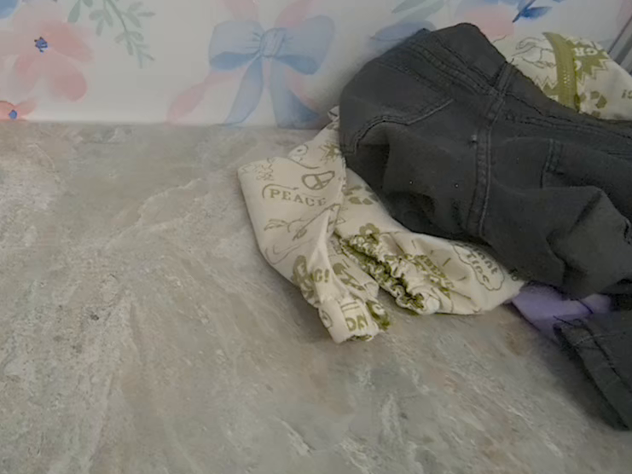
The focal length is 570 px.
black garment pixel - 542,175
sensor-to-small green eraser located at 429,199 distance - No small green eraser in view.
distance from camera to pixel 116,305 - 14.2 inches.
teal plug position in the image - No teal plug visible.
